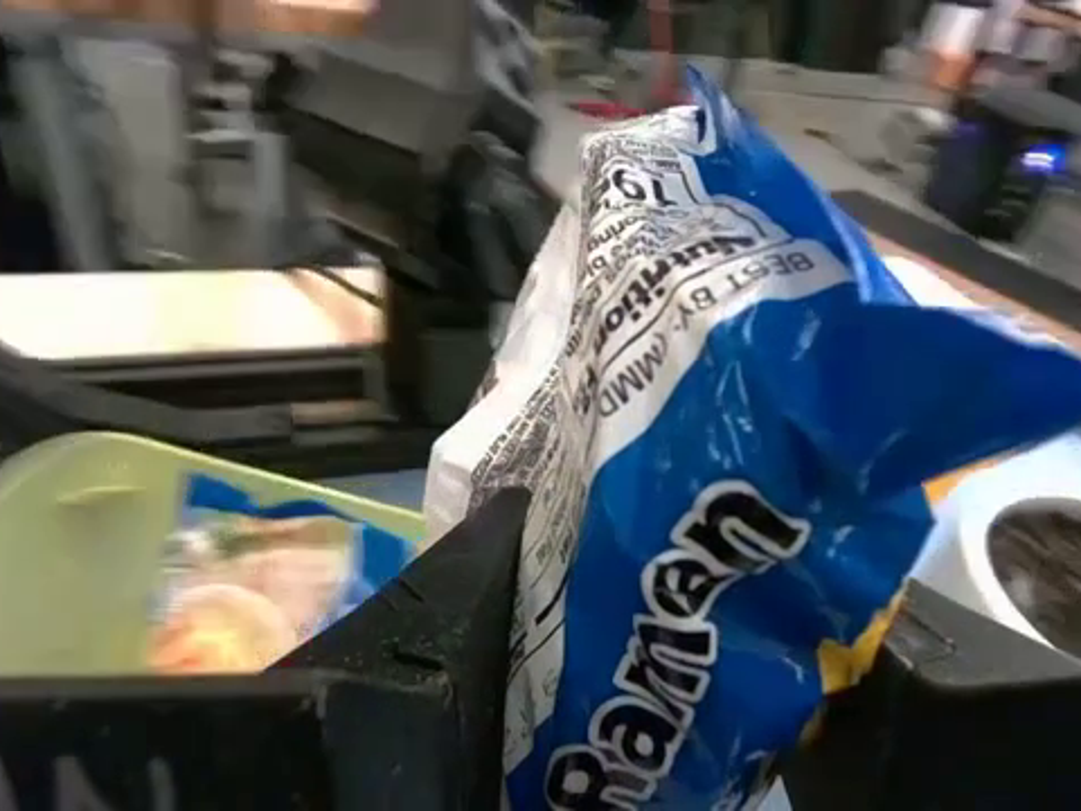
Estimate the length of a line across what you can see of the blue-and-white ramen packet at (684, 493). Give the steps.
Real size ~ 6.3 cm
Endpoints: (505, 735), (868, 245)
Apparent size = sqrt((868 - 505)**2 + (735 - 245)**2) = 610 px
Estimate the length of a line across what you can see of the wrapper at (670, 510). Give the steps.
Real size ~ 6.3 cm
Endpoints: (505, 732), (868, 245)
Apparent size = sqrt((868 - 505)**2 + (732 - 245)**2) = 607 px
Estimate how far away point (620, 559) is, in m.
0.066
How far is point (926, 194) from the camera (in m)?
3.324
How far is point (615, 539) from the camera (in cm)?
6.6
